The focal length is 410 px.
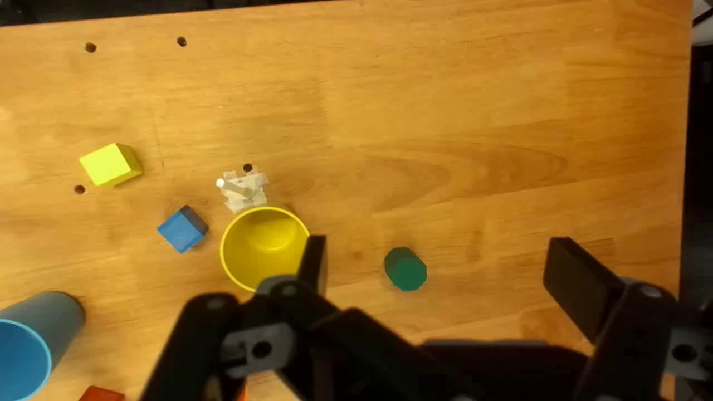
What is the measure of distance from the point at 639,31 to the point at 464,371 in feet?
1.717

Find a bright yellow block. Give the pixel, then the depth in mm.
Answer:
(109, 164), 370 mm

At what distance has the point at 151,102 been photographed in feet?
1.285

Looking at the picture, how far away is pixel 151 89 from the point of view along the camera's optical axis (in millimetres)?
389

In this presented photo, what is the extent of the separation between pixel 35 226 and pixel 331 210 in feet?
0.943

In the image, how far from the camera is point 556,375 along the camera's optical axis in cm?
8.6

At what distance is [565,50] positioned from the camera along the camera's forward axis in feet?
1.466

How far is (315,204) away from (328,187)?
24 mm

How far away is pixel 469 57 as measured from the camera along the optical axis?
0.432m

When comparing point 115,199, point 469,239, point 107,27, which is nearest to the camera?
point 107,27

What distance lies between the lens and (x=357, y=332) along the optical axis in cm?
9.0

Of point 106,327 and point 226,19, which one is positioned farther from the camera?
point 106,327

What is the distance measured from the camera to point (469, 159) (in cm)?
45.4

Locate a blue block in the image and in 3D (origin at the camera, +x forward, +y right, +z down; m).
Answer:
(182, 230), at (0.391, -0.167, 0.026)

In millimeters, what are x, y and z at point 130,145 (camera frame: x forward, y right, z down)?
(396, -220, -55)

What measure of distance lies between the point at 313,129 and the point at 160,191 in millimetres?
165

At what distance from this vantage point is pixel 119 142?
39.4cm

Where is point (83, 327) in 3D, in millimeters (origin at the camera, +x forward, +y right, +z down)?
(421, -282, 128)

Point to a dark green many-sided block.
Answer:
(406, 273)

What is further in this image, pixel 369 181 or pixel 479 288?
pixel 479 288
